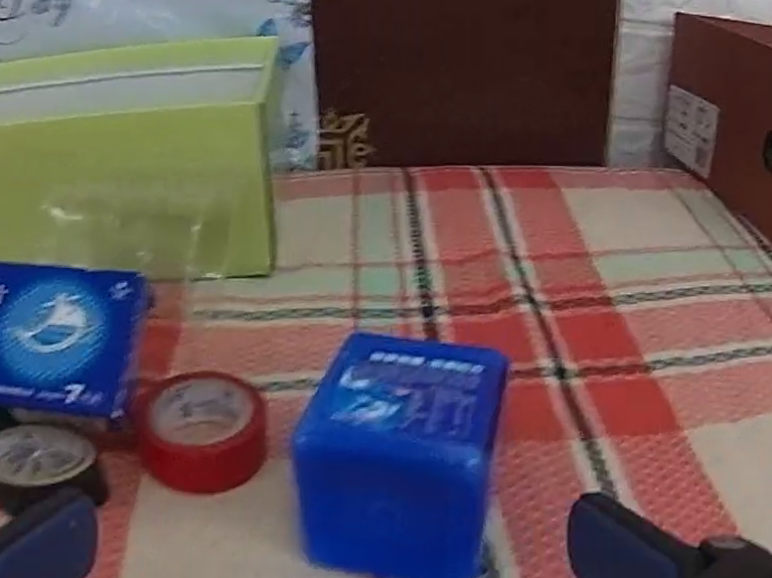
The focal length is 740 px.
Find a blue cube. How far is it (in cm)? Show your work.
Location: (394, 458)
Endpoints: (291, 446), (490, 473)
Size in the image = √((490 - 291)² + (473 - 446)²) = 201 px
True size ≈ 5.3 cm
Distance from the camera = focal length × true size / size in the image = 740 × 5.3 / 201 = 19.5 cm
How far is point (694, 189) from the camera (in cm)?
43.9
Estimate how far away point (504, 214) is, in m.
0.410
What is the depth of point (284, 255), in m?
0.382
